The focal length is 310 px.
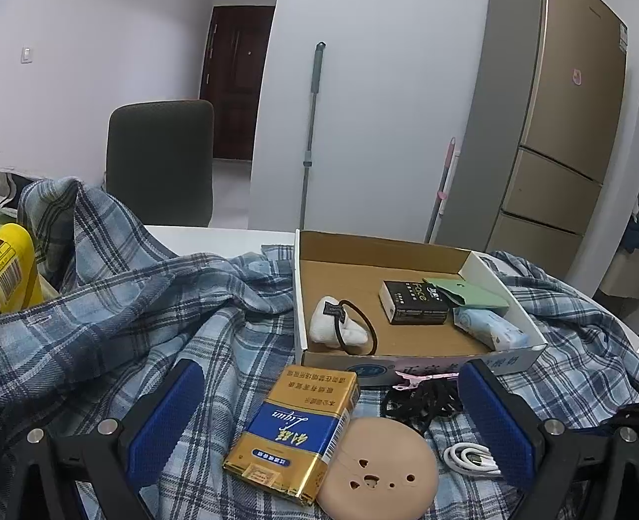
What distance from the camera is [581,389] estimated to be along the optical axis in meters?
0.224

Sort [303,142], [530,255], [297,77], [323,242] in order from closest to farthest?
1. [323,242]
2. [530,255]
3. [297,77]
4. [303,142]

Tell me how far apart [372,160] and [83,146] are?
1.861 m

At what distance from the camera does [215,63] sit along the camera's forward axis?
315.3 centimetres

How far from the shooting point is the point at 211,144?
0.942m

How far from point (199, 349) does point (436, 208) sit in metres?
1.087

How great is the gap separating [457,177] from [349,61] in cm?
73.4

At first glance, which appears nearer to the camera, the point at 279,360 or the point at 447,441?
the point at 447,441

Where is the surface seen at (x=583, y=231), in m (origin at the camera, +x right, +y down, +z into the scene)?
(1.146, -0.139, 0.960)

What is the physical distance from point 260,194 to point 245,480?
4.443 feet

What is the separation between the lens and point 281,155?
51.69 inches

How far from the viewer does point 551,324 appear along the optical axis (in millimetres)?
332

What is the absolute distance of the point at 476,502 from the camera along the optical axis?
5.18 inches

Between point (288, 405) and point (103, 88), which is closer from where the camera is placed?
point (288, 405)

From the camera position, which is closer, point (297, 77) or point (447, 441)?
point (447, 441)

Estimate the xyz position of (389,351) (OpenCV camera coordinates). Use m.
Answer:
(0.062, 0.081, 0.260)

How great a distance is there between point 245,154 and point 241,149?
0.251 feet

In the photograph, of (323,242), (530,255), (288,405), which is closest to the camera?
(288,405)

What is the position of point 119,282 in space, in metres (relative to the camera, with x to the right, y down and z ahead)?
(-0.152, 0.015, 0.196)

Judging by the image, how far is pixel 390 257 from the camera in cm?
37.6

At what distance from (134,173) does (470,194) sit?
1293 mm

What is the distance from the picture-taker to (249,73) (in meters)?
3.211

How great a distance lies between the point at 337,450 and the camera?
15.5 cm
